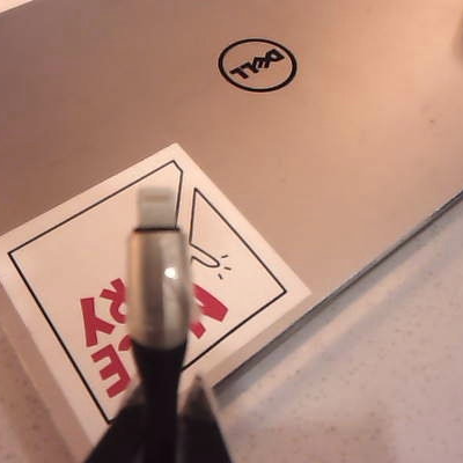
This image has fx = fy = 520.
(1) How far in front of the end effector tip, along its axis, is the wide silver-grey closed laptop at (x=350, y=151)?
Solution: 5.9 inches more.
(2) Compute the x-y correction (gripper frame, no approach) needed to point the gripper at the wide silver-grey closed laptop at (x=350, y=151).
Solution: The gripper should go 2.6 inches to the right and 0.8 inches down.
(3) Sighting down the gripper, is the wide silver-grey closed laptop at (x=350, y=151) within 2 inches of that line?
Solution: no
